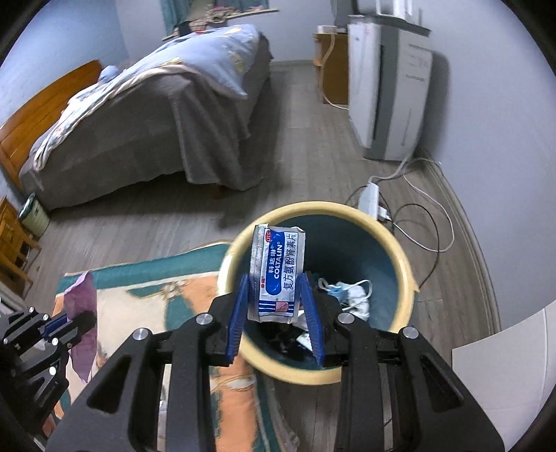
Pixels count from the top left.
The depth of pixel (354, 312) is 0.343 m.
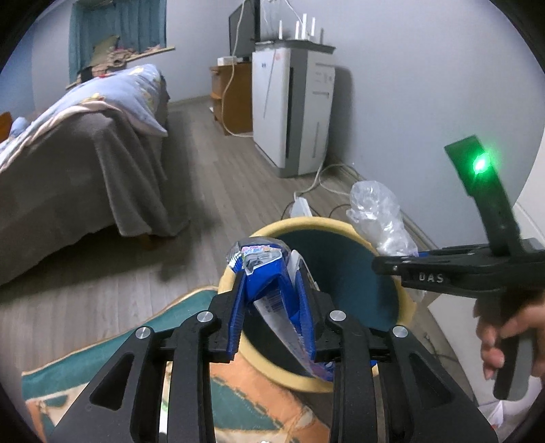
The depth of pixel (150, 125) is 0.451 m.
